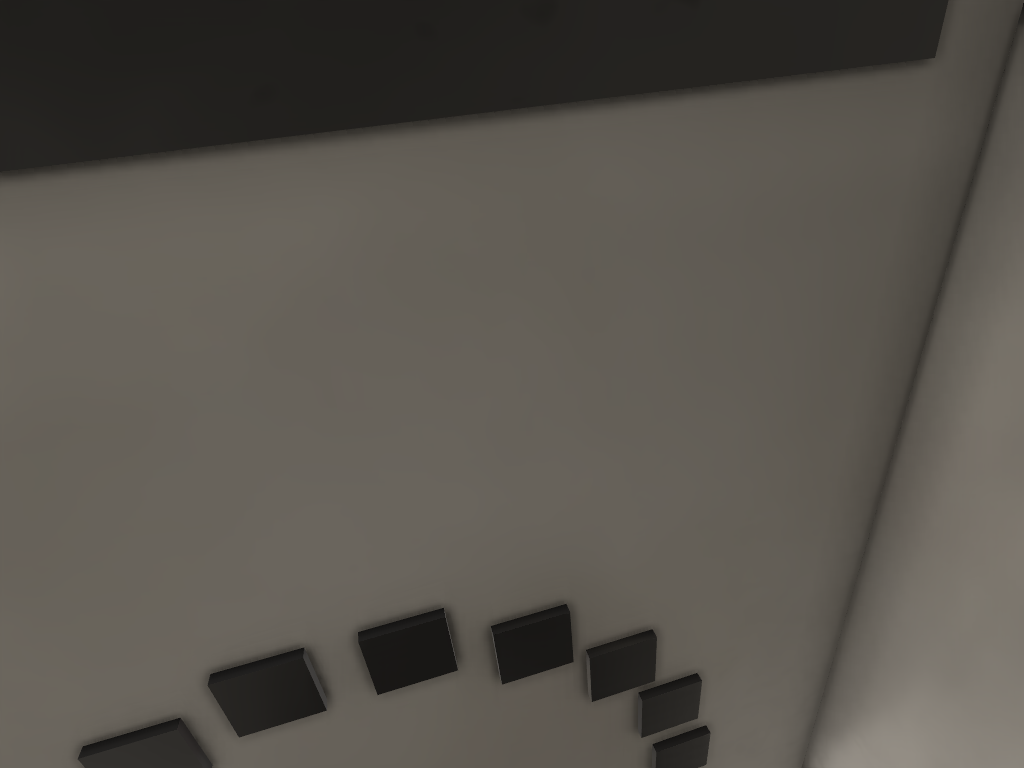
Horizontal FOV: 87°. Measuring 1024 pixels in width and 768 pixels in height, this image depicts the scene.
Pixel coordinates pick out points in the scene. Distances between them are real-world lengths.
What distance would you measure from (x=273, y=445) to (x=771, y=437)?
0.29 meters

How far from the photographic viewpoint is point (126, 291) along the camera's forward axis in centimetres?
21.2

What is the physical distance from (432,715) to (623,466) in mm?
226

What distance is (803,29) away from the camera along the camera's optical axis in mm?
229

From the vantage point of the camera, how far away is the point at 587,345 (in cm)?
27.7

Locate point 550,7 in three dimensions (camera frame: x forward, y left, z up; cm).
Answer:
(20.2, -1.4, 14.0)

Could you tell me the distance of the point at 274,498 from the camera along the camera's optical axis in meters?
0.27

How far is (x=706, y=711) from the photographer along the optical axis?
1.546 feet

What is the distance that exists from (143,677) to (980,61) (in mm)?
535

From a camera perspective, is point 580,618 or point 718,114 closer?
point 718,114

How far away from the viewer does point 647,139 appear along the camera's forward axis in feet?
0.78

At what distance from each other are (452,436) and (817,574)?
326 mm

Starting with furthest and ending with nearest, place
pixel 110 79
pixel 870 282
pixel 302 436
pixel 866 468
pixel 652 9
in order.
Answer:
pixel 866 468
pixel 870 282
pixel 302 436
pixel 652 9
pixel 110 79

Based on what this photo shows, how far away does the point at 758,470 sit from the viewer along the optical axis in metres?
0.35

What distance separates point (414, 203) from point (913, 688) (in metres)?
0.49

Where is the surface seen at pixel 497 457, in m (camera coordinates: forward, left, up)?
(0.293, 0.008, -0.040)

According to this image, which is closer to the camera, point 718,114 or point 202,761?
point 718,114

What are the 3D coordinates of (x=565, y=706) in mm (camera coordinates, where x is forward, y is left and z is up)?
(414, -41, -246)

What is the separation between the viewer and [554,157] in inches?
9.10

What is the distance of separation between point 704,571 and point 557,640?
0.375ft

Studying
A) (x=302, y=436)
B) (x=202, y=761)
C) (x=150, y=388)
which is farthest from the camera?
(x=202, y=761)

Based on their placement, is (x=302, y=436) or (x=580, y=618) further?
(x=580, y=618)

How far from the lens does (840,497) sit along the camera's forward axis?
38.6 centimetres
